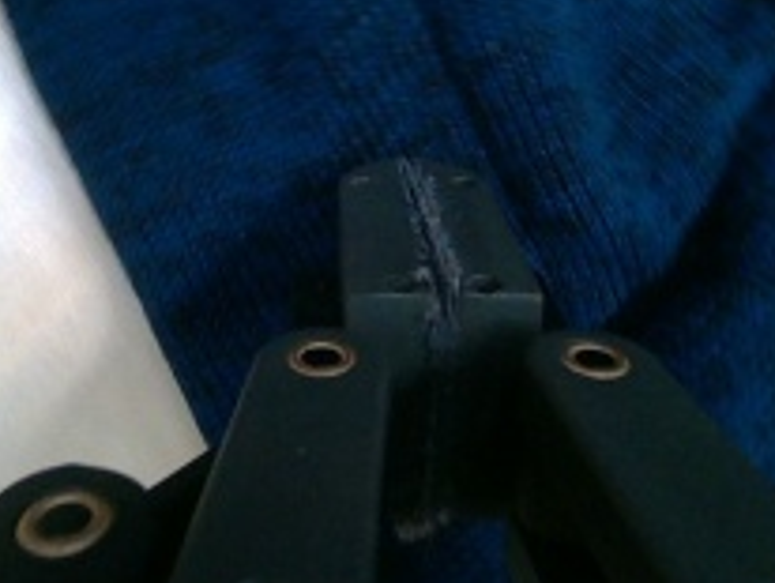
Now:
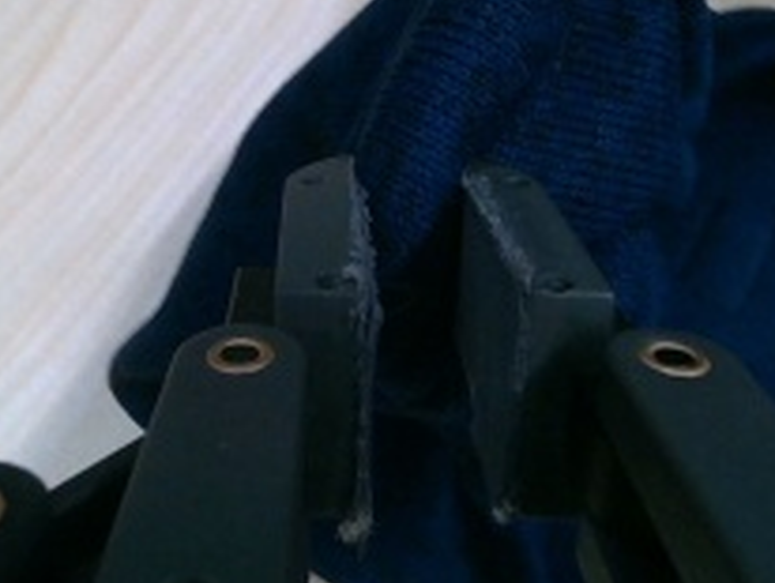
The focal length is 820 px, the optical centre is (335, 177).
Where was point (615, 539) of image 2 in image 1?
on the gripper
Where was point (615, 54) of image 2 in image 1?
moved
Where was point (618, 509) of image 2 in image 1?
on the gripper
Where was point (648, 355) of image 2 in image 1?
on the gripper
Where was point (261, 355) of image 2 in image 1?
on the gripper
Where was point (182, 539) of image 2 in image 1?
on the gripper
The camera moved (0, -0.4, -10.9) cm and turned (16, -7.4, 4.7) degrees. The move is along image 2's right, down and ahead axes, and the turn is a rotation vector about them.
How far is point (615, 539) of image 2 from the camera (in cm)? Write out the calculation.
Match in image 1: it moves with the camera, so can't triangulate
Depth ≈ 7.0 cm
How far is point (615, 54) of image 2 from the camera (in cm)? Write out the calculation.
Match in image 1: it moved, so can't triangulate
Depth ≈ 12.2 cm
